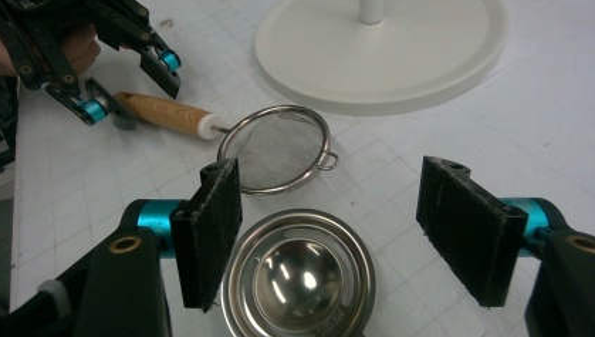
- Ranking the shiny steel cup located at (298, 277) and point (487, 216) by distance from the camera, which comes out farther?
- the shiny steel cup located at (298, 277)
- Guess how far point (193, 118) is from the lens.
- about 21.0 cm
- depth from camera for point (354, 316)
- about 13.0 cm
- Given point (493, 322) and point (479, 145), return the one closer to the camera.
- point (493, 322)
- Which is further off, point (565, 128) or point (230, 113)?
- point (230, 113)
